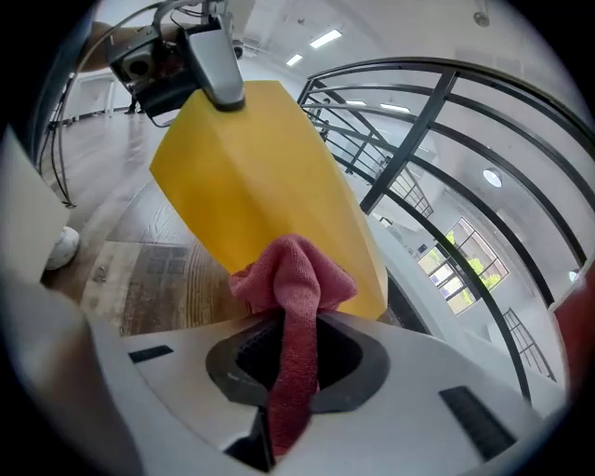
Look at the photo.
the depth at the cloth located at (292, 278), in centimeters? Approximately 10 cm.
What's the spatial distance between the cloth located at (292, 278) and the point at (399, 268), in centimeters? Approximately 44 cm.
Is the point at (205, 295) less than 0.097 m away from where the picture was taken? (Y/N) N.
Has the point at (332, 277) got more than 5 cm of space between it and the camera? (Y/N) Y.
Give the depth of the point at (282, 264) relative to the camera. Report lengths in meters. Approximately 0.10 m.
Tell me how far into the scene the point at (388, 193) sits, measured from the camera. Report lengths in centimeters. Approximately 53 cm.
